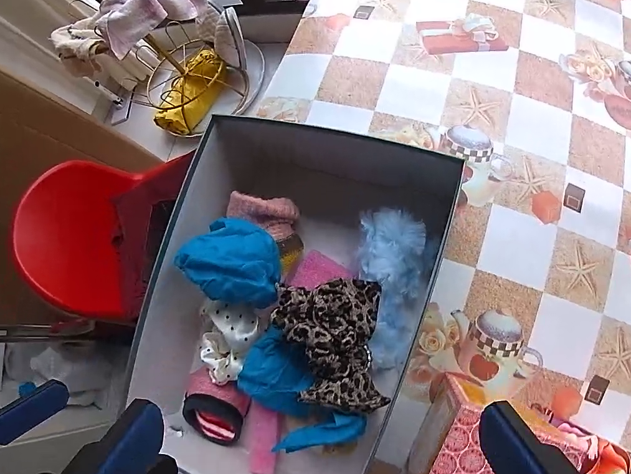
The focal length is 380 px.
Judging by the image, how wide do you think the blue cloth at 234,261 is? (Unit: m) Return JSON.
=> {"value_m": 0.080}
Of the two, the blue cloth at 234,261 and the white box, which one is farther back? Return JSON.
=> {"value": "white box"}
